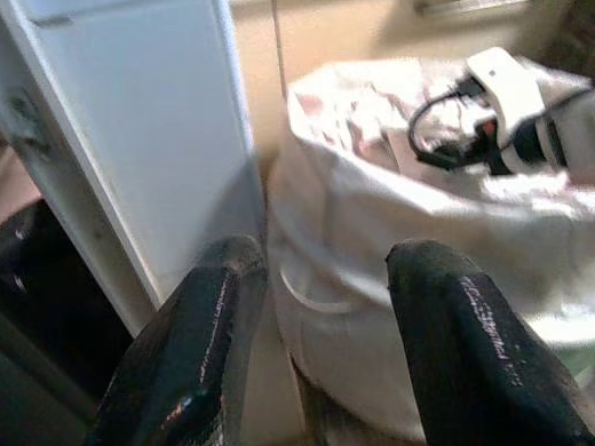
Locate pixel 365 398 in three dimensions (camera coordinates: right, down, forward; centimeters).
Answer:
(6.9, 17.8, 47.8)

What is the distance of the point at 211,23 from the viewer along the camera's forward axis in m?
0.327

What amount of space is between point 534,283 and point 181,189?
0.300m

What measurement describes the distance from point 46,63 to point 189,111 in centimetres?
10.7

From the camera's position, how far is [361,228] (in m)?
0.363

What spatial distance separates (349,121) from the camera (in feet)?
1.748

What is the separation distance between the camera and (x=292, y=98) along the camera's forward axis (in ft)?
1.327

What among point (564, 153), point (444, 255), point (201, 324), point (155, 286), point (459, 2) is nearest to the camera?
point (201, 324)

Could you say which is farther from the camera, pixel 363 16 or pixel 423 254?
pixel 363 16

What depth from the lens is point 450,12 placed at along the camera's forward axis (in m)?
0.602

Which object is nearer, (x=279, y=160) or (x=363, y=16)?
(x=279, y=160)

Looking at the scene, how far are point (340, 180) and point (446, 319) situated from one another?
0.282 meters

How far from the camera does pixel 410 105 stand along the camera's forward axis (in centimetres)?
53.0

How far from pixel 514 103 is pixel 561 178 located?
0.124m

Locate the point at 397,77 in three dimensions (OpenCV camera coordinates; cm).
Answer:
(12.2, -17.9, 57.0)

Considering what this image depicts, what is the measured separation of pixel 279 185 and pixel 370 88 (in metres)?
0.212

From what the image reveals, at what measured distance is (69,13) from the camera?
0.979ft

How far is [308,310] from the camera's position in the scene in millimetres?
416

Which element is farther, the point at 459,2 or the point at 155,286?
the point at 459,2

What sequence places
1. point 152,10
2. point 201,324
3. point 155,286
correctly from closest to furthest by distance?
1. point 201,324
2. point 152,10
3. point 155,286

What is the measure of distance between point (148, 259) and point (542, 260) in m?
0.352

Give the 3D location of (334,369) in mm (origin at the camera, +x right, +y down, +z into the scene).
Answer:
(36, 145, 463)

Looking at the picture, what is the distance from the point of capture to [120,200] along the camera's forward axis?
411 mm
